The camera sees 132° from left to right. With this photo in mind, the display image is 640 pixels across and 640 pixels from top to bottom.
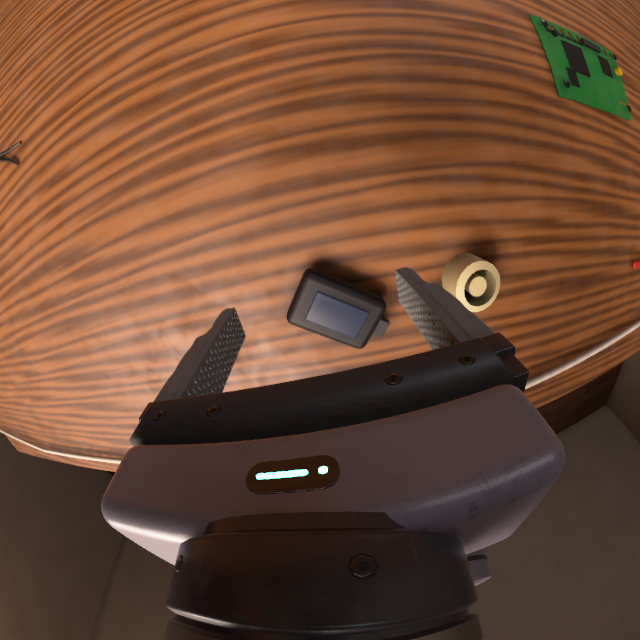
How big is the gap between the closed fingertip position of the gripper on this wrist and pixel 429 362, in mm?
122

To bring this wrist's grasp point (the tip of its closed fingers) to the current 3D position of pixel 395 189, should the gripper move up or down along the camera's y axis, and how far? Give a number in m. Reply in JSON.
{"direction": "up", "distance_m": 0.115}

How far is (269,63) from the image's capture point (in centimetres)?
18.2

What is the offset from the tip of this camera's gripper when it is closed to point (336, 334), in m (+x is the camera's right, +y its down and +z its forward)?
(0.019, 0.025, 0.093)

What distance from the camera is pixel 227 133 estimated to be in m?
0.213

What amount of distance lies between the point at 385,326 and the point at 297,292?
9.9cm

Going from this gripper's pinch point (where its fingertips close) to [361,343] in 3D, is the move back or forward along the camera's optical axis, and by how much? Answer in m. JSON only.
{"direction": "forward", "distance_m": 0.099}

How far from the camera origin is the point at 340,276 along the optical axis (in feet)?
0.917

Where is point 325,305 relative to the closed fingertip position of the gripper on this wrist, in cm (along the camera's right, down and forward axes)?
(0.7, -0.3, 7.6)

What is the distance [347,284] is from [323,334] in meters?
0.056

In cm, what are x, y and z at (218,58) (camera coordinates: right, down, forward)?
(-10.1, -26.0, 17.4)

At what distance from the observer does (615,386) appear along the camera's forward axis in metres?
1.453

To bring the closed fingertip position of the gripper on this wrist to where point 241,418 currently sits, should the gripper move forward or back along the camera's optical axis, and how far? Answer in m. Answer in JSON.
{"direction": "back", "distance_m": 0.118}

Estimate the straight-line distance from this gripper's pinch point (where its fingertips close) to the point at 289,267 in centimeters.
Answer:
10.3

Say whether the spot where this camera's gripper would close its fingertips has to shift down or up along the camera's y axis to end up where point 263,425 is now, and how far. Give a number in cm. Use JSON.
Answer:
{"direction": "down", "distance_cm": 3.7}

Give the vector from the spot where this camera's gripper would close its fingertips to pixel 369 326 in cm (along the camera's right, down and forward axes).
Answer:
(5.2, 1.7, 9.0)

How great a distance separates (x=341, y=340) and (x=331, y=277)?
66 mm

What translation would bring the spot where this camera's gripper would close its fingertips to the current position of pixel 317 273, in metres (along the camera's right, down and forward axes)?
(0.000, -0.033, 0.072)

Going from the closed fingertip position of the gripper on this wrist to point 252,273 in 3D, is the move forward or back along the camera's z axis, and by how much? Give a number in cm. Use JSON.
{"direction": "forward", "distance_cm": 9.1}

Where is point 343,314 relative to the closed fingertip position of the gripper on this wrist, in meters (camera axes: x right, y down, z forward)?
(0.025, 0.005, 0.081)
